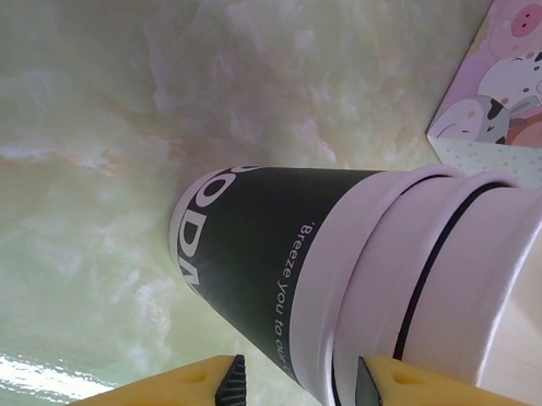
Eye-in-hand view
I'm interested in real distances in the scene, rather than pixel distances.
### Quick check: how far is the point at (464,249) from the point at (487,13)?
Approx. 32.4 cm

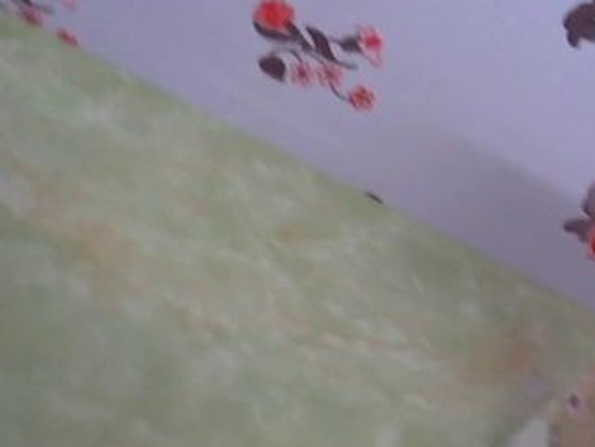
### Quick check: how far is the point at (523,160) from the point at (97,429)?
Approx. 40.4 cm

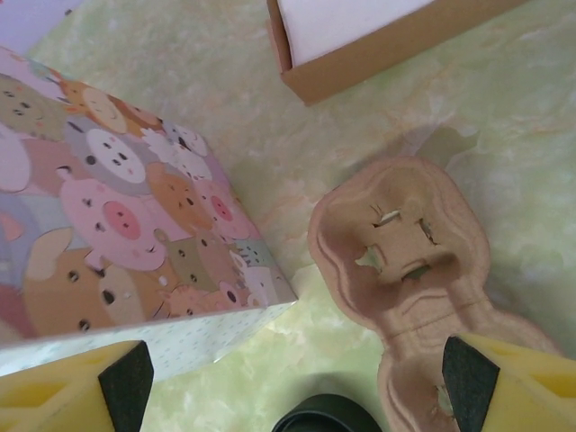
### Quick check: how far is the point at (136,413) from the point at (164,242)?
Approx. 13.3 cm

